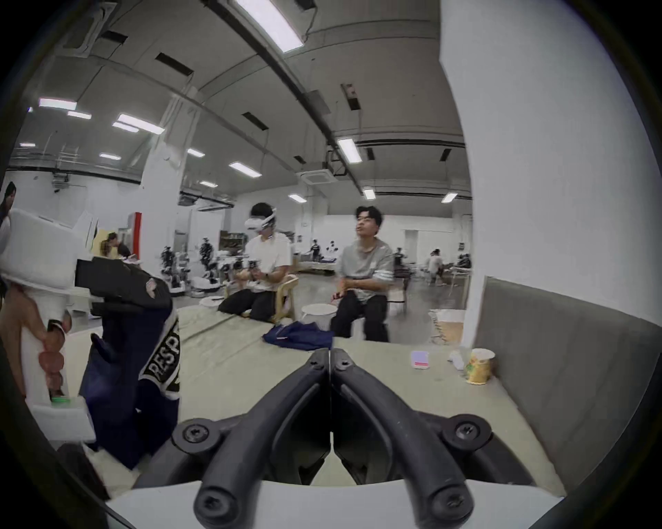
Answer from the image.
real distance the point at (341, 155) to the point at (340, 346) ... 5.20 m
closest to lens, the point at (340, 346) or the point at (410, 258) ... The point at (340, 346)
depth order the point at (363, 137) vs the point at (362, 308) - farther ... The point at (363, 137)
